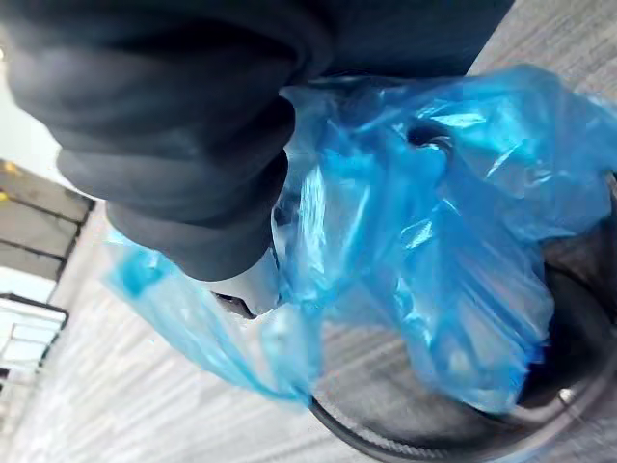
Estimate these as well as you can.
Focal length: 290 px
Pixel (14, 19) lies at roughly 0.08 meters from the camera.
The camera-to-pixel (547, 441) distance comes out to 0.22 meters.
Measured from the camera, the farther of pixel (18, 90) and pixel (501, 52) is pixel (501, 52).
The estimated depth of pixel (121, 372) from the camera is 1.12 meters.
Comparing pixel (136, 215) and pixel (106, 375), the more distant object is pixel (106, 375).
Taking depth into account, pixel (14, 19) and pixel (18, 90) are 0.05 meters apart.
